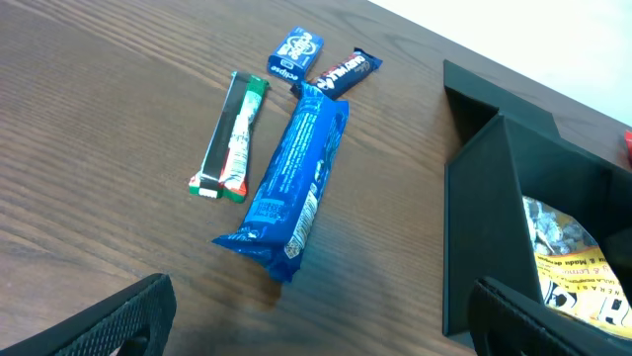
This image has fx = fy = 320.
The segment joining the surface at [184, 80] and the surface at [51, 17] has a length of thirteen centimetres.
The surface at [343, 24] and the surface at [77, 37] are thirty-two centimetres apart.
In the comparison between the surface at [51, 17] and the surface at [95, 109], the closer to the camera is the surface at [95, 109].
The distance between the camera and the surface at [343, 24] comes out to forty-six centimetres.
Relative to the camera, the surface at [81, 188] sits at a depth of twenty centimetres.
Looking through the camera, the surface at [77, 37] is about twenty-eight centimetres away.
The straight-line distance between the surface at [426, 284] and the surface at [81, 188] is twenty-five centimetres.
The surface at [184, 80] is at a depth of twenty-nine centimetres.
